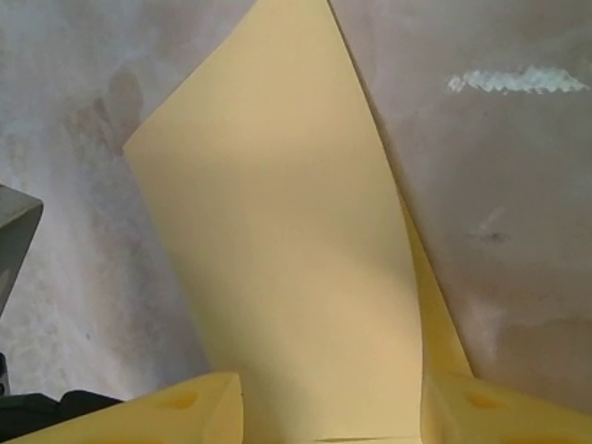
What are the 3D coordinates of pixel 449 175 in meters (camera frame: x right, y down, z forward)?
(0.025, -0.008, 0.092)

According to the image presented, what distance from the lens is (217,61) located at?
137 mm

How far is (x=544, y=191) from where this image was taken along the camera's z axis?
0.263ft

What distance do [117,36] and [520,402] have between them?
0.504 feet

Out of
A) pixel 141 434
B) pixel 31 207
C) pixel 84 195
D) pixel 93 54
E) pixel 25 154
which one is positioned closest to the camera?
pixel 141 434

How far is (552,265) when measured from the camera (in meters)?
0.082

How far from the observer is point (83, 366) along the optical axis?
286mm

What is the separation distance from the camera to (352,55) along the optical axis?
4.04 inches

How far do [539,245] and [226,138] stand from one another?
8.3 cm

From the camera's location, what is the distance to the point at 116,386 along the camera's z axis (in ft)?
0.831

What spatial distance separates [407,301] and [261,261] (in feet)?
0.154

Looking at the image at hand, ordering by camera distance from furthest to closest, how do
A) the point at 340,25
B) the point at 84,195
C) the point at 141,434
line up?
1. the point at 84,195
2. the point at 340,25
3. the point at 141,434

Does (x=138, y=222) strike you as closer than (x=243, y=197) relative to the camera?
No

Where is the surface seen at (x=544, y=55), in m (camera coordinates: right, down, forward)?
(0.034, -0.023, 0.075)

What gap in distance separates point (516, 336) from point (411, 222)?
0.085 ft

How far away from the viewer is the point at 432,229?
0.098 metres

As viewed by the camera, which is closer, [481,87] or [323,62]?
[481,87]

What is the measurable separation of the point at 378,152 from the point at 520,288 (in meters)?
0.034

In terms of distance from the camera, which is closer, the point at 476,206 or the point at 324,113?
the point at 476,206

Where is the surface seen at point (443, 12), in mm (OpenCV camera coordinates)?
(23, -33, 86)

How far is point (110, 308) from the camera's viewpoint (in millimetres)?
238

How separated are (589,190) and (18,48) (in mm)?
255

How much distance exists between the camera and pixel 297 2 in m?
0.110
